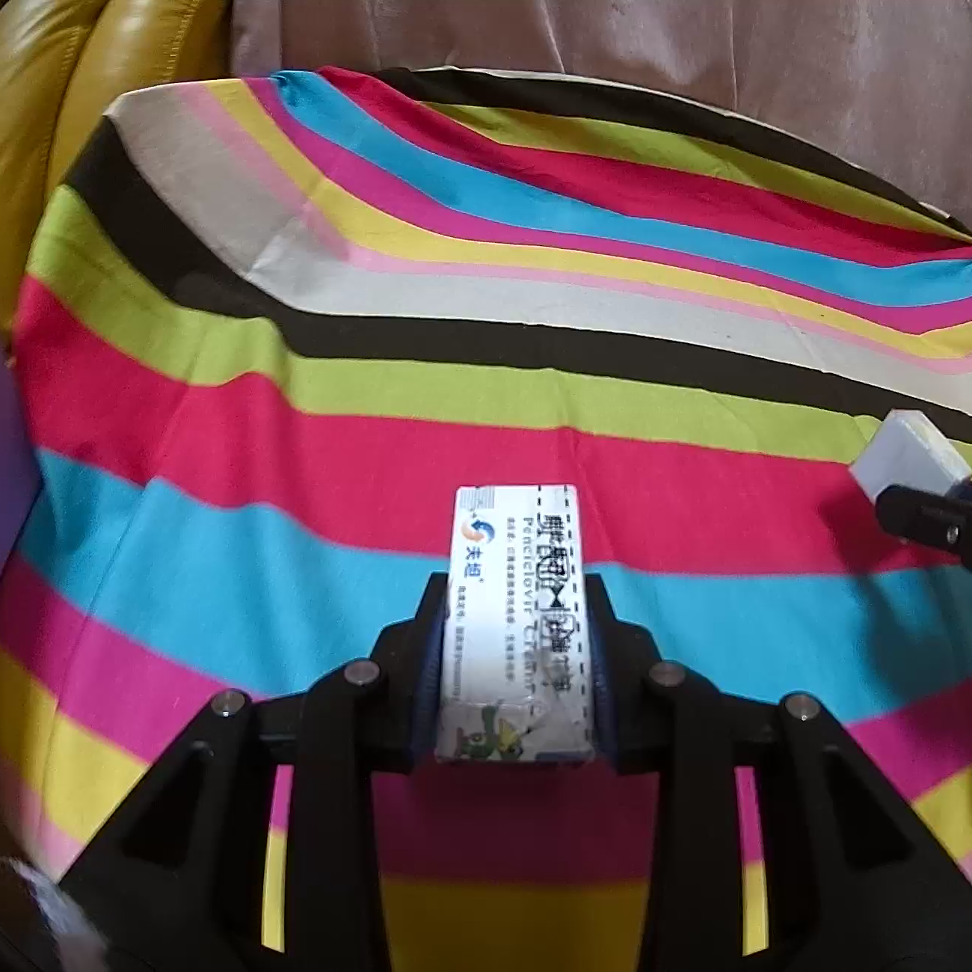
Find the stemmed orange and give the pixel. No stemmed orange visible.
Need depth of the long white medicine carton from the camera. ~4.0 in.
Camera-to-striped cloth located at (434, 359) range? ~8.7 in.
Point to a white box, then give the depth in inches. (911, 452), 4.7 in
